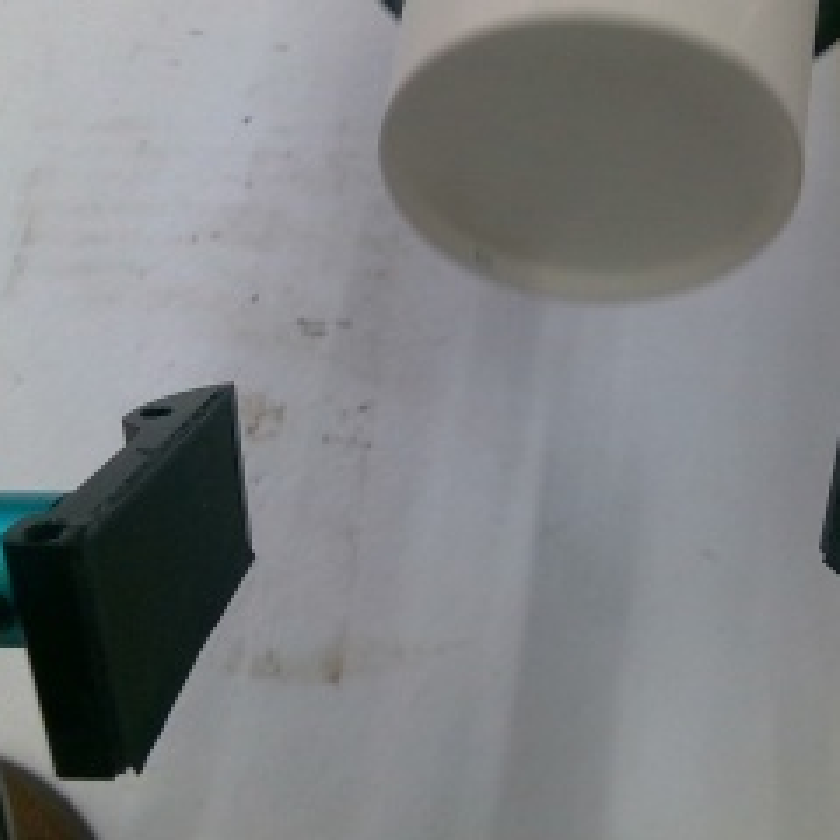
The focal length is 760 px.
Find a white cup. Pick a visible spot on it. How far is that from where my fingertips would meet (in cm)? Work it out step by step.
Where the fingertips would meet: at (537, 462), depth: about 11.2 cm
White cup: at (596, 120), depth: about 9.1 cm
Ahead = object depth - fingertip depth = 9.1 - 11.2 = -2.1 cm
Right of the fingertips: about 0.5 cm
Down from the fingertips: about -4.2 cm
Distance = sqrt(ahead^2 + right^2 + down^2) = sqrt((-2.1)^2 + 0.5^2 + (-4.2)^2) = 4.7 cm
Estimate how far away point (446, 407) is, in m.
0.22
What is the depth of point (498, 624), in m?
0.20
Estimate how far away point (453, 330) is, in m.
0.22
